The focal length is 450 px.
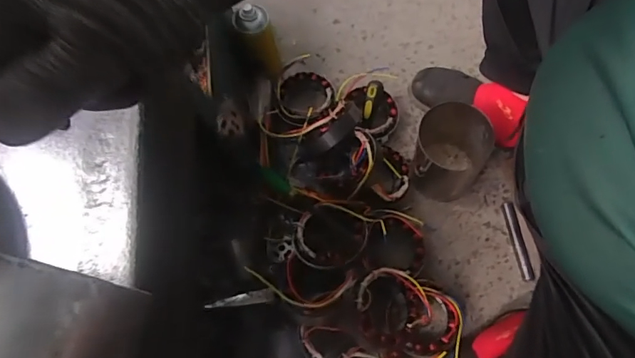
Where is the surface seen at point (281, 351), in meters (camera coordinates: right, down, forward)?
(-0.049, 0.268, 0.717)

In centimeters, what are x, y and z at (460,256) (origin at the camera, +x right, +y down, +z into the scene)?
(25.7, 13.8, 76.3)

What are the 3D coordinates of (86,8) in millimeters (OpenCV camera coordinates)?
(-88, -68, 193)

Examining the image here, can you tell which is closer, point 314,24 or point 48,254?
point 48,254

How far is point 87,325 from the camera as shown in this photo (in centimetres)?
26.9

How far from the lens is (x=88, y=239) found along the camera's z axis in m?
0.381

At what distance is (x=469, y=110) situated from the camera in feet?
2.287

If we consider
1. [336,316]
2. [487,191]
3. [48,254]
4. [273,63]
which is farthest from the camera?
[273,63]

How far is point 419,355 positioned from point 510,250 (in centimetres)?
24.5

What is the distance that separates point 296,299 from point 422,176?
31.0 centimetres

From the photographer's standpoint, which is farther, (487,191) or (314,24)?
(314,24)

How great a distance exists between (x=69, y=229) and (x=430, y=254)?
0.556m

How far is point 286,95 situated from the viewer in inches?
35.78

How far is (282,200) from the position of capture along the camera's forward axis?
2.631 feet

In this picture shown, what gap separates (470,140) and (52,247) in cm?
64.9

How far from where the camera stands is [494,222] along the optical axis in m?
0.774

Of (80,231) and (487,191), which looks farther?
(487,191)

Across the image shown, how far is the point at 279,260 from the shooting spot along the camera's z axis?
79.2cm

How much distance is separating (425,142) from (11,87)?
2.419ft

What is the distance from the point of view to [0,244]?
379 millimetres

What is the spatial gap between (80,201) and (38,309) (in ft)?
0.508

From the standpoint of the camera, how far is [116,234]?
0.378 m

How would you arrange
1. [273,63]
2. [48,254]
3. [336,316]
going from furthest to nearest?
[273,63]
[336,316]
[48,254]
